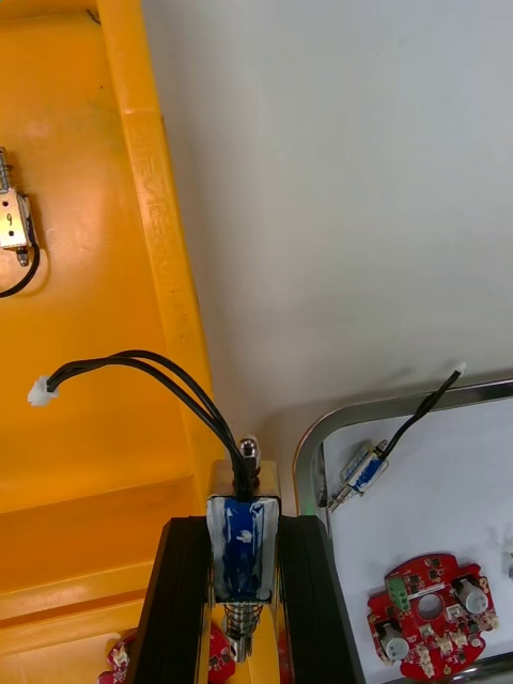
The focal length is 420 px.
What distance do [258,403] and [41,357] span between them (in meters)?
0.133

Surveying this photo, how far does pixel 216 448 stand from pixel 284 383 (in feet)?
0.271

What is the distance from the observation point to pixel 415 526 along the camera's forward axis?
292 mm

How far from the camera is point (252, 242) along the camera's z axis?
248mm

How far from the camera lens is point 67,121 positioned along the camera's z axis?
0.225 meters

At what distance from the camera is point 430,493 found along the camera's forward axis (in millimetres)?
289

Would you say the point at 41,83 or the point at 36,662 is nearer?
the point at 41,83

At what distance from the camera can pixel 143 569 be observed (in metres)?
0.204

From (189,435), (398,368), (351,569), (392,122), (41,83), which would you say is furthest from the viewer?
(351,569)

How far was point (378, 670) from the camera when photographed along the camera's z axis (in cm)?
30.9

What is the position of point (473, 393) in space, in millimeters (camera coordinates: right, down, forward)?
(143, 39, 261)

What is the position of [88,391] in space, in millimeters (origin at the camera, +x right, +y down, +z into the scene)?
(-95, 36, 251)

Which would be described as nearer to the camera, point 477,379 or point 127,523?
point 127,523

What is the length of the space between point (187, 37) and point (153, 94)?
8.8cm

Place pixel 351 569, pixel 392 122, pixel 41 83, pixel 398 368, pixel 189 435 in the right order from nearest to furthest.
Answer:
1. pixel 189 435
2. pixel 41 83
3. pixel 392 122
4. pixel 398 368
5. pixel 351 569

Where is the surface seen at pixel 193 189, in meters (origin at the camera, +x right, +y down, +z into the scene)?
(-0.030, -0.081, 0.240)

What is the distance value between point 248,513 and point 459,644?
1.031 feet

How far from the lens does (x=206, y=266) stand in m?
0.248

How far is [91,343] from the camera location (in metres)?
0.247

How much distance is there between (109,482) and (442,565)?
0.791 feet

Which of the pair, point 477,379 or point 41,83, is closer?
point 41,83

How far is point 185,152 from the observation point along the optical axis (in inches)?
9.28

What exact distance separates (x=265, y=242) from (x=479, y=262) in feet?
0.456
